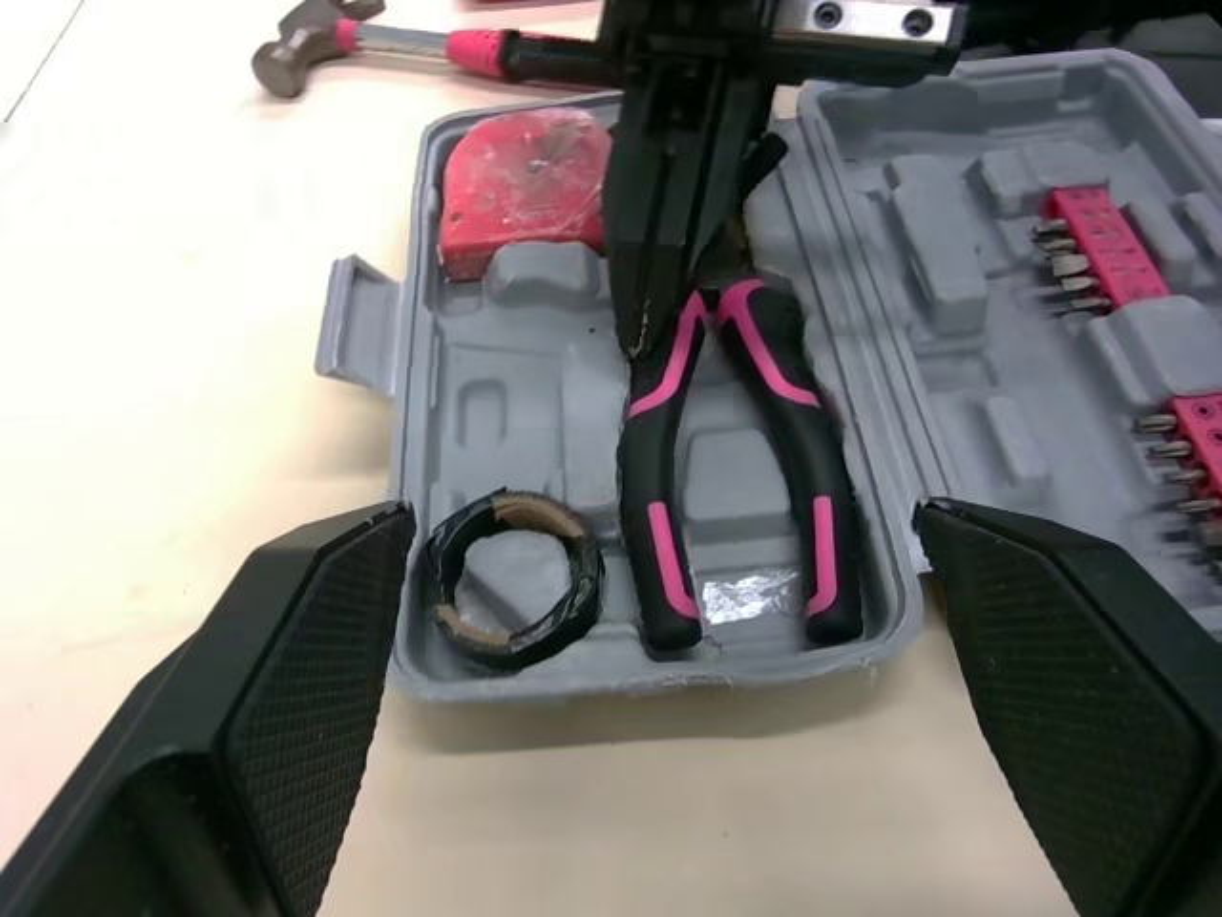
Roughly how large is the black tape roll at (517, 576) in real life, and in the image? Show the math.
True size ≈ 4.2 cm
Edges: (432, 619), (592, 539)
Size in the image = sqrt((592 - 432)^2 + (619 - 539)^2) = 179 px
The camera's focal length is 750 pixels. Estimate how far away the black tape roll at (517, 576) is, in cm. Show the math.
Depth = focal length * true size / size in the image = 750 * 4.2 / 179 = 17.6 cm
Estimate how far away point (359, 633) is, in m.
0.082
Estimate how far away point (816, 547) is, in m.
0.176
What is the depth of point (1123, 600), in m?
0.068
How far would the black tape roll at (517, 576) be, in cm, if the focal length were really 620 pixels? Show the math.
Depth = focal length * true size / size in the image = 620 * 4.2 / 179 = 14.5 cm
